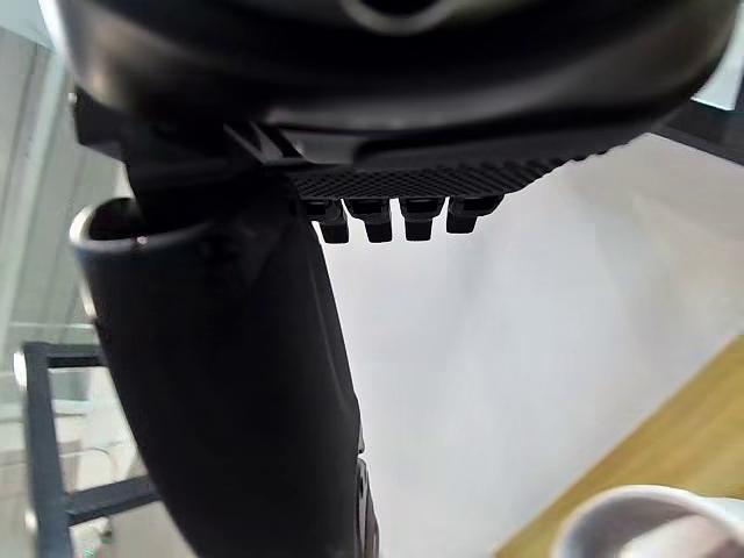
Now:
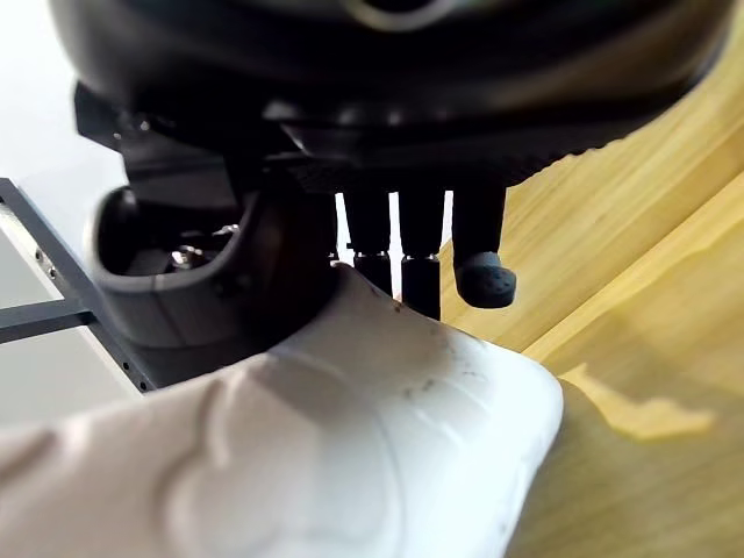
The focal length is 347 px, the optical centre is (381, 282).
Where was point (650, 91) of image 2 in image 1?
on the gripper
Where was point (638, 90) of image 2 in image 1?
on the gripper
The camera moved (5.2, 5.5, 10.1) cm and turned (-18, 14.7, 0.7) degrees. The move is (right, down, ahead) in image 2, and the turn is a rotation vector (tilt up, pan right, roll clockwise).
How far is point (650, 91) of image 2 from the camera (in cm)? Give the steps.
Same point in image 1: it moves with the camera, so can't triangulate
Depth by eye ≈ 3.8 cm
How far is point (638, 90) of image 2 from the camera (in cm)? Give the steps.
Same point in image 1: it moves with the camera, so can't triangulate
Depth by eye ≈ 3.8 cm
